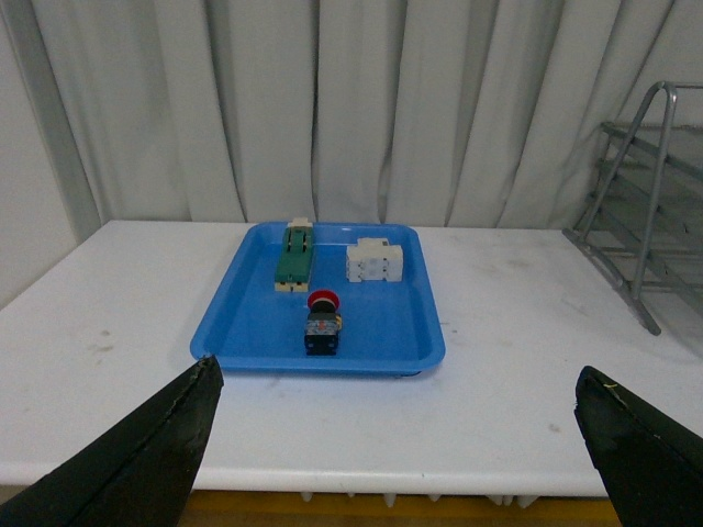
Along the viewing direction, how far away is the button located at column 322, row 323? Write numbers in words.
Nineteen inches.
What's the length of the vector from the button located at column 322, row 323 to the surface at column 397, row 432? Write numbers in words.
Five inches.
quick check: the surface at column 55, row 315 or the surface at column 397, row 432 closer to cam?
The surface at column 397, row 432.
How far off is the surface at column 310, row 301 from whoever took this picture? Write numbers in words.
Twenty-one inches.
Work out how far the surface at column 278, row 405 is from the camera's viewpoint. Write numbers in words.
Seventeen inches.
Now determine: the surface at column 622, row 361 or the surface at column 323, row 228, which is farther from the camera?
The surface at column 323, row 228.
